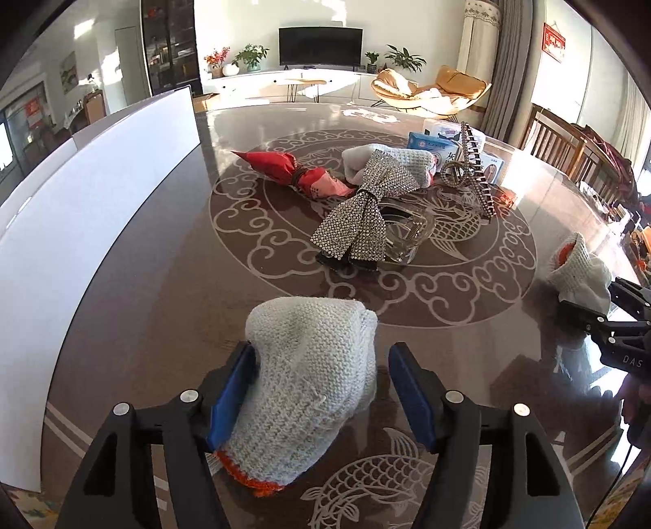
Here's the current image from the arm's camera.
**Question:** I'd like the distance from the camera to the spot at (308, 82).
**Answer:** About 189.8 cm

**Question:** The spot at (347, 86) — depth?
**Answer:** About 199.4 cm

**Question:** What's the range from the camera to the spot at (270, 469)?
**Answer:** About 7.8 cm

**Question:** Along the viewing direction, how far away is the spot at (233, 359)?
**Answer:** About 9.5 cm

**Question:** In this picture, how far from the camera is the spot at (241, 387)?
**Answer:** About 9.1 cm

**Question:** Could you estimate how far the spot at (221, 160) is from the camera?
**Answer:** About 26.5 cm

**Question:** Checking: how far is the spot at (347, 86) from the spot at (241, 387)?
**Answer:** About 281.9 cm

